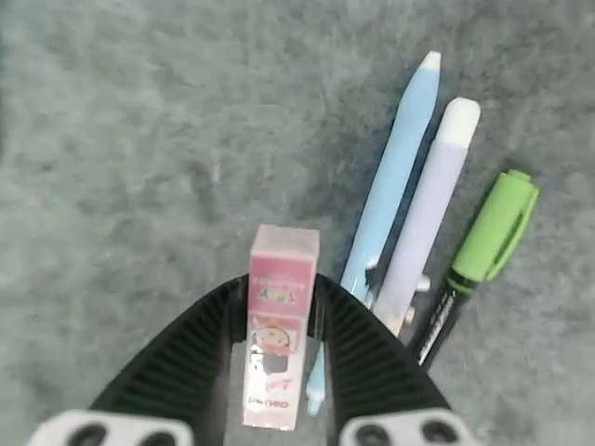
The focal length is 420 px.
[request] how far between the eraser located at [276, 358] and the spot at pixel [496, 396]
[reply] 12.3 centimetres
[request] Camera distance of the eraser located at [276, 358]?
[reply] 12.6 centimetres
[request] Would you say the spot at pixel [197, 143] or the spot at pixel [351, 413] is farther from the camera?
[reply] the spot at pixel [197, 143]
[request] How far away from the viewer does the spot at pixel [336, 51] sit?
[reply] 14.7 centimetres
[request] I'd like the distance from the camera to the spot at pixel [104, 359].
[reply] 18.1 centimetres
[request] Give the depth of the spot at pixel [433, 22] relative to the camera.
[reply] 14.4 centimetres
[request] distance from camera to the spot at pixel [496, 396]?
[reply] 19.2 centimetres
